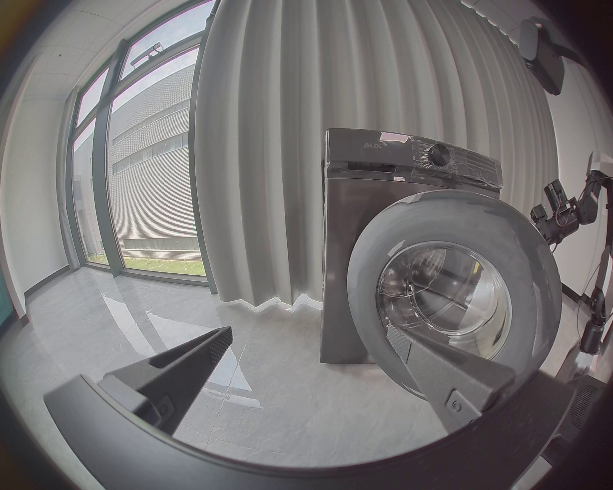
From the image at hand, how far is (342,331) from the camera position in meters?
0.531

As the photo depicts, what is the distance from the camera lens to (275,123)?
0.671 metres

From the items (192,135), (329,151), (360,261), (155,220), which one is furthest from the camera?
(155,220)

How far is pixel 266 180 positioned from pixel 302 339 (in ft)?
2.721

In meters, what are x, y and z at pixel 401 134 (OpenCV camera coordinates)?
(0.240, -0.278, 0.334)

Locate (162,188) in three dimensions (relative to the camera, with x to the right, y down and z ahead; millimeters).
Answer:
(-1194, -471, 1071)

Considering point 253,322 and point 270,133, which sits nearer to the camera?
point 270,133

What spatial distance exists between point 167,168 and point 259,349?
1450 millimetres

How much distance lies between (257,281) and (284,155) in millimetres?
697

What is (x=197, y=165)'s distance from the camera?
0.724 meters

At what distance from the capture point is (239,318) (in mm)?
892

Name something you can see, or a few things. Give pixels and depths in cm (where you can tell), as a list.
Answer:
- open door [454,287]
- pale curtain [275,159]: 73.3 cm

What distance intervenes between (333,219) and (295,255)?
516 mm

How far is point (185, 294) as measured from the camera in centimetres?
107.0

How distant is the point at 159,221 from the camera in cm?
118.9

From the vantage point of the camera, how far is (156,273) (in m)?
1.270

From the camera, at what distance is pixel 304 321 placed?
88.5 cm

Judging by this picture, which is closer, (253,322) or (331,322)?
(331,322)
